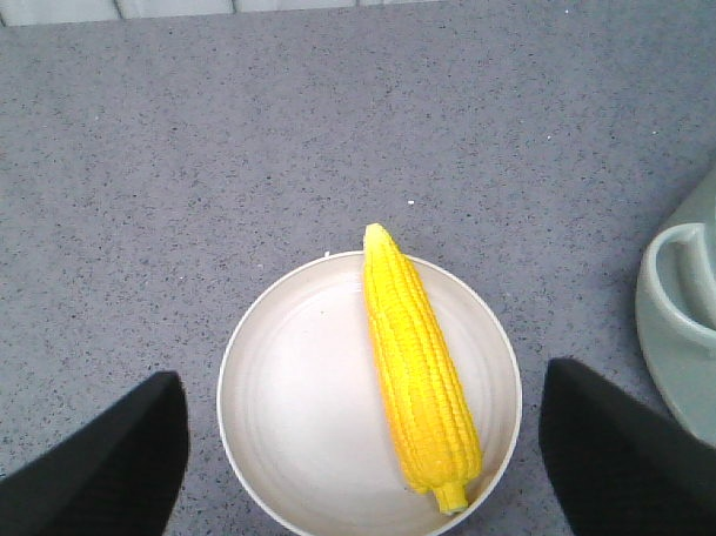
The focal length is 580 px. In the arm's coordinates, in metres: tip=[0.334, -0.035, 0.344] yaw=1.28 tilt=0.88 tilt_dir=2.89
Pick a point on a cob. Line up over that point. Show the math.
Cob: at (435, 437)
Going straight down, the gripper lands at: (372, 517)
Error right in the image ≈ 0.037 m
Error up in the image ≈ 0.038 m
Image right, in the arm's axes = (cos(yaw), sin(yaw)) = (cos(1.28), sin(1.28)) = (0.287, 0.958)
Image up, in the arm's axes = (-sin(yaw), cos(yaw)) = (-0.958, 0.287)
Move = error right · image right + error up · image up = 0.037 · (0.287, 0.958) + 0.038 · (-0.958, 0.287) = (-0.026, 0.046) m
New position = tip + move = (0.334, -0.035) + (-0.026, 0.046) = (0.308, 0.011) m
Length of the move = √((-0.026)² + 0.046²) = 0.053 m
Lined up to begin with (within 0.02 m)? 0.053 ≥ 0.02, so no
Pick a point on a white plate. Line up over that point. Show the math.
White plate: at (303, 429)
Going straight down, the gripper lands at: (372, 517)
Error right in the image ≈ -0.045 m
Error up in the image ≈ 0.052 m
Image right, in the arm's axes = (cos(yaw), sin(yaw)) = (cos(1.28), sin(1.28)) = (0.287, 0.958)
Image up, in the arm's axes = (-sin(yaw), cos(yaw)) = (-0.958, 0.287)
Move = error right · image right + error up · image up = -0.045 · (0.287, 0.958) + 0.052 · (-0.958, 0.287) = (-0.063, -0.028) m
New position = tip + move = (0.334, -0.035) + (-0.063, -0.028) = (0.271, -0.063) m
Length of the move = √((-0.063)² + (-0.028)²) = 0.069 m
Lined up to begin with (within 0.02 m)? 0.069 ≥ 0.02, so no
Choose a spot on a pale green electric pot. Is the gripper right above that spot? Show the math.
Pale green electric pot: at (694, 299)
Going straight down, the gripper lands at: (372, 517)
Error right in the image ≈ 0.176 m
Error up in the image ≈ 0.101 m
Image right, in the arm's axes = (cos(yaw), sin(yaw)) = (cos(1.28), sin(1.28)) = (0.287, 0.958)
Image up, in the arm's axes = (-sin(yaw), cos(yaw)) = (-0.958, 0.287)
Move = error right · image right + error up · image up = 0.176 · (0.287, 0.958) + 0.101 · (-0.958, 0.287) = (-0.046, 0.198) m
New position = tip + move = (0.334, -0.035) + (-0.046, 0.198) = (0.288, 0.163) m
Length of the move = √((-0.046)² + 0.198²) = 0.203 m
Lined up (within 0.02 m)? 0.203 ≥ 0.02, so no
